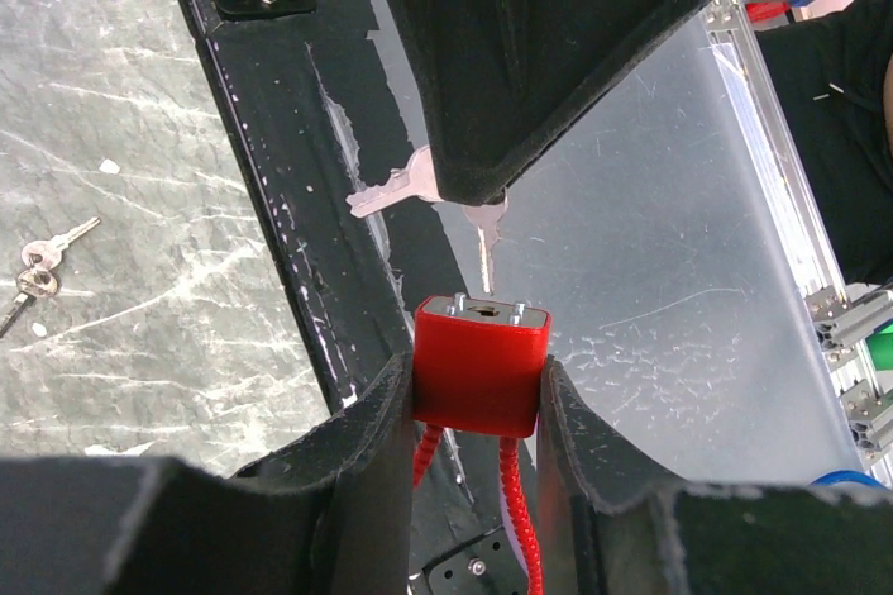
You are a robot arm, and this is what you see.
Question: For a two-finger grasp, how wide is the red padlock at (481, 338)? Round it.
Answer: 3 centimeters

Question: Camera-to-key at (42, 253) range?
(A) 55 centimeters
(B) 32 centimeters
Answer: B

